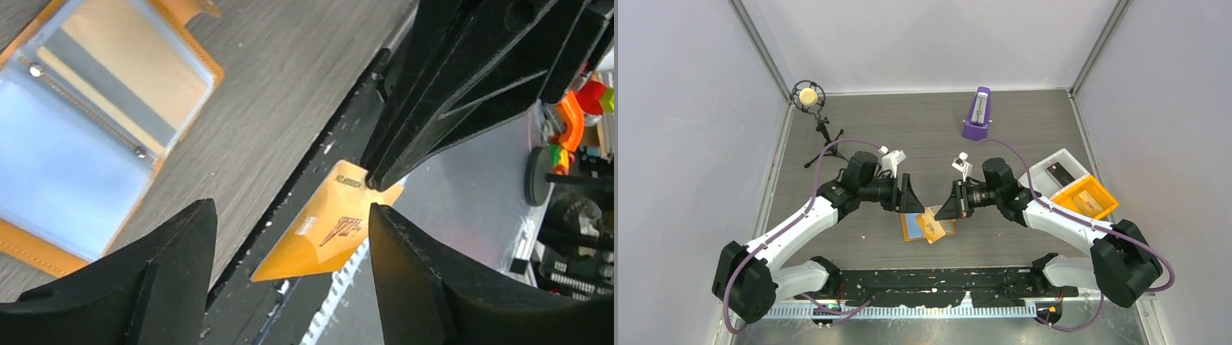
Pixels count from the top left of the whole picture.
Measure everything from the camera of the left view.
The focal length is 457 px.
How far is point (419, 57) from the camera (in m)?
0.162
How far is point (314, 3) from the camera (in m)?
0.376
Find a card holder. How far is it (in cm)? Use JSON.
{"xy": [52, 138], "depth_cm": 22.9}
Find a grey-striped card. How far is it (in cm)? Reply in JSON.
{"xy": [115, 70], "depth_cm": 24.8}
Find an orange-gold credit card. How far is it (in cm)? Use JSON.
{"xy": [325, 227], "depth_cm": 17.0}
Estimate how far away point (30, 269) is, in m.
0.233
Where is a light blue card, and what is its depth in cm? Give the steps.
Pixel: (25, 173)
Edge pixels: (4, 219), (82, 112)
Apparent size = √((82 − 4)² + (219 − 112)²) = 132 px
True size ≈ 6.3 cm
Depth = focal length × true size ÷ apparent size = 457 × 6.3 ÷ 132 = 21.8 cm
